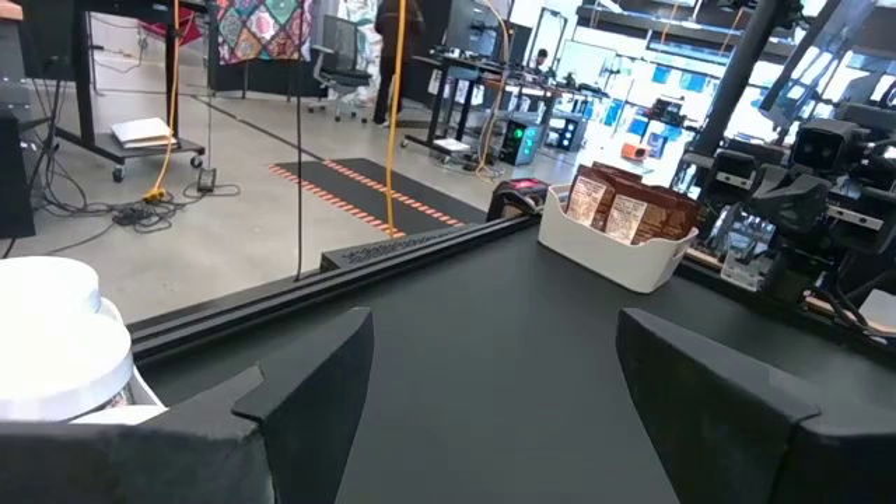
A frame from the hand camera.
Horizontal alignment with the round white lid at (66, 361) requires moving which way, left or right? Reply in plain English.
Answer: Relative to the end effector, the round white lid at (66, 361) falls on the left.
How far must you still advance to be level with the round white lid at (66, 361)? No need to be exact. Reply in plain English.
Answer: The gripper's remaining advance to be level with the round white lid at (66, 361) is 1 inch.
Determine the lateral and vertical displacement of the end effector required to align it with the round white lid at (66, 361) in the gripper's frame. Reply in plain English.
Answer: The in-plane displacement from the gripper axis to the round white lid at (66, 361) amounts to 5.3 inches left and 1.0 inches down.
